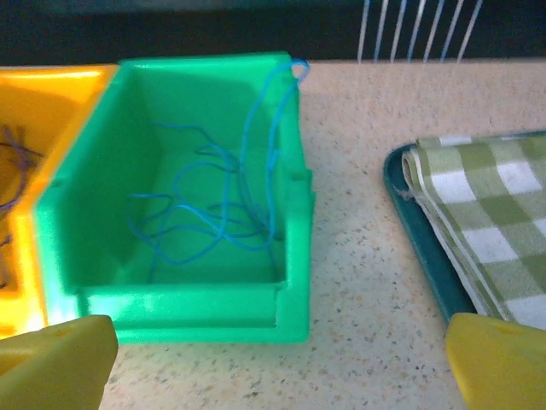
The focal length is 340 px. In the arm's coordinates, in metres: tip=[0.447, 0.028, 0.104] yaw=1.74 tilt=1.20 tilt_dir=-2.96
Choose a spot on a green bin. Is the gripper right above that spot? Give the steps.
Green bin: pixel (196, 307)
Where the gripper would land: (284, 409)
Offset right in the image ~ -0.039 m
Offset up in the image ~ 0.033 m
Image right, in the arm's axes = (cos(yaw), sin(yaw)) = (cos(1.74), sin(1.74)) = (-0.168, 0.986)
Image up, in the arm's axes = (-sin(yaw), cos(yaw)) = (-0.986, -0.168)
Move = offset right * image right + offset up * image up = -0.039 * (-0.168, 0.986) + 0.033 * (-0.986, -0.168) = (-0.026, -0.044) m
Target = tip + move = (0.447, 0.028) + (-0.026, -0.044) = (0.421, -0.016) m
Length of the move = sqrt((-0.026)**2 + (-0.044)**2) = 0.051 m
Lined up (within 0.02 m)? 0.051 >= 0.02, so no
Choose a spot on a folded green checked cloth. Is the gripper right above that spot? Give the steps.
Folded green checked cloth: pixel (495, 213)
Where the gripper would land: (284, 409)
Offset right in the image ~ 0.142 m
Offset up in the image ~ 0.110 m
Image right, in the arm's axes = (cos(yaw), sin(yaw)) = (cos(1.74), sin(1.74)) = (-0.168, 0.986)
Image up, in the arm's axes = (-sin(yaw), cos(yaw)) = (-0.986, -0.168)
Move = offset right * image right + offset up * image up = 0.142 * (-0.168, 0.986) + 0.110 * (-0.986, -0.168) = (-0.132, 0.122) m
Target = tip + move = (0.447, 0.028) + (-0.132, 0.122) = (0.315, 0.150) m
Length of the move = sqrt((-0.132)**2 + 0.122**2) = 0.180 m
Lined up (within 0.02 m)? 0.180 >= 0.02, so no
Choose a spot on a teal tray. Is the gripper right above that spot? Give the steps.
Teal tray: pixel (426, 231)
Where the gripper would land: (284, 409)
Offset right in the image ~ 0.094 m
Offset up in the image ~ 0.100 m
Image right, in the arm's axes = (cos(yaw), sin(yaw)) = (cos(1.74), sin(1.74)) = (-0.168, 0.986)
Image up, in the arm's axes = (-sin(yaw), cos(yaw)) = (-0.986, -0.168)
Move = offset right * image right + offset up * image up = 0.094 * (-0.168, 0.986) + 0.100 * (-0.986, -0.168) = (-0.114, 0.076) m
Target = tip + move = (0.447, 0.028) + (-0.114, 0.076) = (0.333, 0.104) m
Length of the move = sqrt((-0.114)**2 + 0.076**2) = 0.137 m
Lined up (within 0.02 m)? 0.137 >= 0.02, so no
